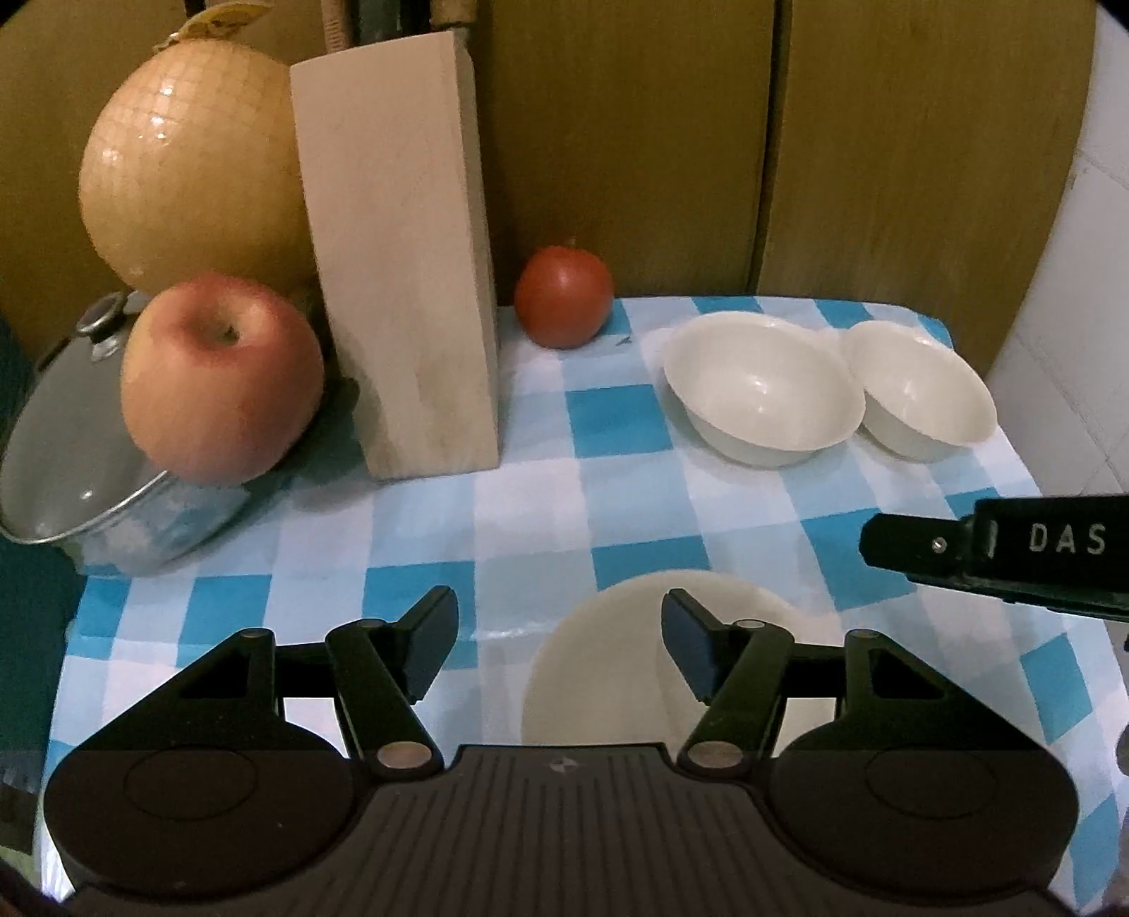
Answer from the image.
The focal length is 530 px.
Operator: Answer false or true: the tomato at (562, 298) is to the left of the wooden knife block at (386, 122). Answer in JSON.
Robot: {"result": "false"}
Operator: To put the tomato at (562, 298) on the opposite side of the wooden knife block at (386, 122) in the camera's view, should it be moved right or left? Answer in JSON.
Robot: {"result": "left"}
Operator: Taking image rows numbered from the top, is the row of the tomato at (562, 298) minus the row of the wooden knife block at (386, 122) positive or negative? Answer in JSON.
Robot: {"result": "positive"}
